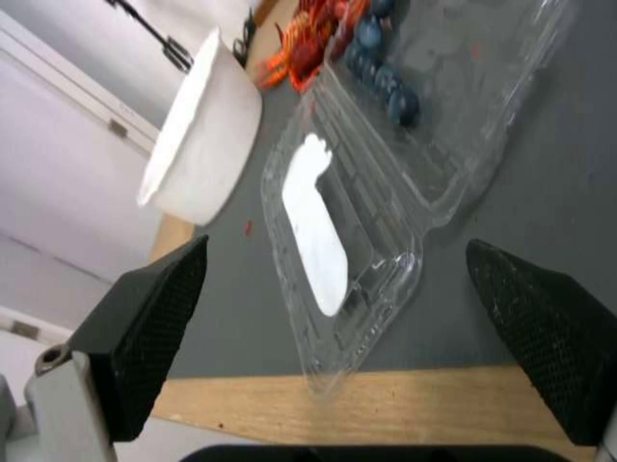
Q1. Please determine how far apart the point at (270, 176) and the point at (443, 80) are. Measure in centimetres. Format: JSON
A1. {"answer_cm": 20.2}

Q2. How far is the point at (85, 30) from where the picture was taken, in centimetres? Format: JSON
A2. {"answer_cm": 85.9}

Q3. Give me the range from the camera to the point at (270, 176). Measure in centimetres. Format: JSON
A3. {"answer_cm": 35.6}

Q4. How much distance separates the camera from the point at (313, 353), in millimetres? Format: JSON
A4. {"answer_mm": 216}

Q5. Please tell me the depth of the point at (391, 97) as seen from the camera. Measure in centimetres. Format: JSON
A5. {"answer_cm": 21.2}

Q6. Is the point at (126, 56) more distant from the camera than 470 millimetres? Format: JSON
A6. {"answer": true}

